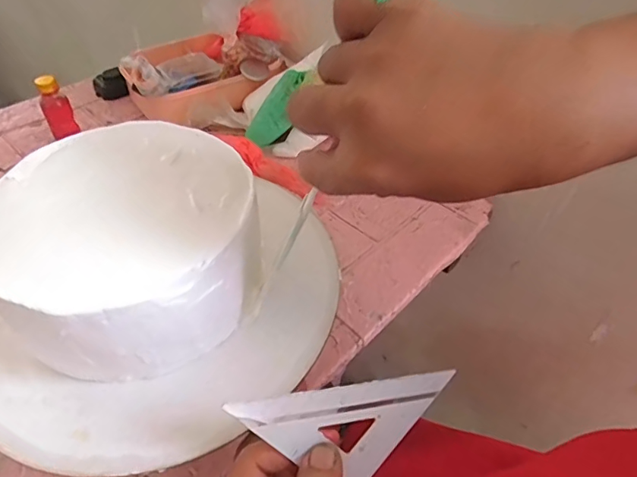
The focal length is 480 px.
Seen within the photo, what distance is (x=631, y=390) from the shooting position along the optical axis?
59.9cm

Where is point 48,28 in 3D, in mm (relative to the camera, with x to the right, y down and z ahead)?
(-742, -581, 1323)

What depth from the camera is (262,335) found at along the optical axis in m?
0.319

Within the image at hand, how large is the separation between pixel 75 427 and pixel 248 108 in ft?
1.484

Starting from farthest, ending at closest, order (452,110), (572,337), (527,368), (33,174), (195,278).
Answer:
1. (527,368)
2. (572,337)
3. (33,174)
4. (195,278)
5. (452,110)

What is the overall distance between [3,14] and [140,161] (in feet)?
5.372

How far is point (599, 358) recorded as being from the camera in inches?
23.86

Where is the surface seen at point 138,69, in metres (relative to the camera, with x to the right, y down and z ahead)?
(-0.212, -0.201, 0.568)

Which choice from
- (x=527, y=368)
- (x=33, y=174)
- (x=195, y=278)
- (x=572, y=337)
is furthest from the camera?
(x=527, y=368)

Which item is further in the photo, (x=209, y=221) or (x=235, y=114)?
(x=235, y=114)

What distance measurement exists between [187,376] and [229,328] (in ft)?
0.117

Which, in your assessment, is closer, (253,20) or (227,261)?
(227,261)

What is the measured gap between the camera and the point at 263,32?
2.129 feet

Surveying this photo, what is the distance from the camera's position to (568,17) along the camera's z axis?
476 millimetres

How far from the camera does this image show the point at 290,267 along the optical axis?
35.1cm

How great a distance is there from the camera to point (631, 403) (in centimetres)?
61.0

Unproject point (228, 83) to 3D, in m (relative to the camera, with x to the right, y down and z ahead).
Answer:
(-0.118, -0.206, 0.629)

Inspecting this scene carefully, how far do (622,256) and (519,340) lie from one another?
8.81 inches

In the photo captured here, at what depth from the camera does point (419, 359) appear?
89.4 centimetres

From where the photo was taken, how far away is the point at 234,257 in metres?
0.277

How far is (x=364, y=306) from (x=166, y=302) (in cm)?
24.5

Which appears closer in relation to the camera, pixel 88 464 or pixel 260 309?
pixel 88 464

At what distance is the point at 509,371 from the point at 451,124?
66.7 cm
